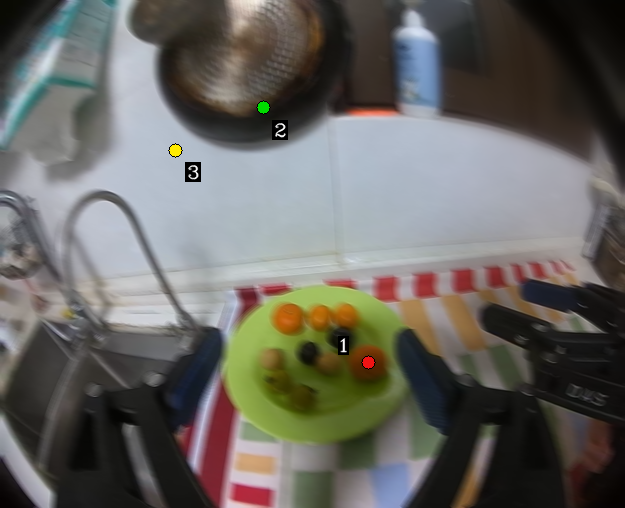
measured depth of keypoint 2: 196 mm
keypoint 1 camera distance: 220 mm
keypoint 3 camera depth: 248 mm
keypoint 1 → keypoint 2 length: 274 mm
